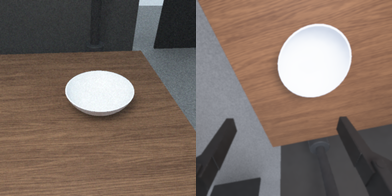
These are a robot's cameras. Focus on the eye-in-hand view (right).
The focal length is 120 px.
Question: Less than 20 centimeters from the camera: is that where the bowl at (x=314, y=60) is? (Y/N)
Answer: N

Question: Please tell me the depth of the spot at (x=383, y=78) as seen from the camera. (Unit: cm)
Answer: 42.0 centimeters

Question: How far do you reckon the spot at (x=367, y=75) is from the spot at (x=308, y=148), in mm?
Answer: 487 millimeters

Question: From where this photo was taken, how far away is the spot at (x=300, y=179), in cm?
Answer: 58.1 centimeters

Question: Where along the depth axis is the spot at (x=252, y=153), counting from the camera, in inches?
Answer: 66.7 inches

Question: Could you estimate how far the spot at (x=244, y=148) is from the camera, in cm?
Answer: 162.1 centimeters

